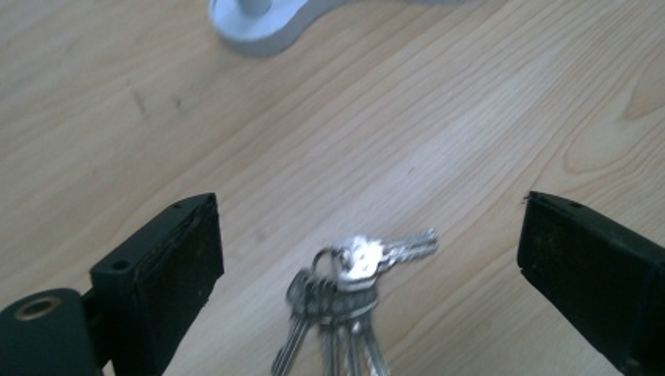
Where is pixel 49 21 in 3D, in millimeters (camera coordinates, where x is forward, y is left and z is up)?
(243, 204, 121)

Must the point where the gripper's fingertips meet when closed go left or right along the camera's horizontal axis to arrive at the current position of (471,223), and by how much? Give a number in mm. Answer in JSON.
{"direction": "right", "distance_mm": 58}

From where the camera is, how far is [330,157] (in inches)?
7.33

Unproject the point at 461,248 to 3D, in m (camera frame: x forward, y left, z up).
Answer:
(0.164, -0.062, -0.029)

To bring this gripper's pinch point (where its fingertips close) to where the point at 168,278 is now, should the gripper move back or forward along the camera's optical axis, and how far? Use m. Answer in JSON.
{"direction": "back", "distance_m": 0.044}

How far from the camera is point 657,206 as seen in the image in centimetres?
15.9

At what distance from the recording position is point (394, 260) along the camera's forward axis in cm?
16.6

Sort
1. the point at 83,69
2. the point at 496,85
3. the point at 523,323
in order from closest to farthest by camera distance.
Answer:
the point at 523,323
the point at 496,85
the point at 83,69

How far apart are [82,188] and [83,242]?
33mm

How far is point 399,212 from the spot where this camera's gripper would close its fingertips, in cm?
6.4

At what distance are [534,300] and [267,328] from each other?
125 mm

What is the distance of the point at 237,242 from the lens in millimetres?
179

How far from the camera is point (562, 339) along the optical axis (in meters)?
0.147

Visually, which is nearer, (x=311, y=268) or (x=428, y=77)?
(x=311, y=268)

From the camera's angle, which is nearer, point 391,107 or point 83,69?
point 391,107

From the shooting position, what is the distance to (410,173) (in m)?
0.178

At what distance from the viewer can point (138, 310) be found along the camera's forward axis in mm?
61

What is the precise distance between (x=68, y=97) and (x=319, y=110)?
168mm

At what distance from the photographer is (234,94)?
0.206m

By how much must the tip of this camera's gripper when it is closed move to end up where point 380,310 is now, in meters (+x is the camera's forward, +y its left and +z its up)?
(0.047, -0.013, -0.050)

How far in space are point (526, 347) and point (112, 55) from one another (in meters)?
0.293

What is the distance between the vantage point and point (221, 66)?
0.213 m

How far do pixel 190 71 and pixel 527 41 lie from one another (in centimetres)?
20.3

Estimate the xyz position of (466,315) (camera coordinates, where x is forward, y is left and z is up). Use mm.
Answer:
(155, -61, -58)

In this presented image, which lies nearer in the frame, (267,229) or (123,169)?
(267,229)

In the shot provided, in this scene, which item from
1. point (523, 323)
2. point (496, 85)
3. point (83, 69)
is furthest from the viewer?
point (83, 69)

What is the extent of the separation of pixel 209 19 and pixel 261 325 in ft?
0.641
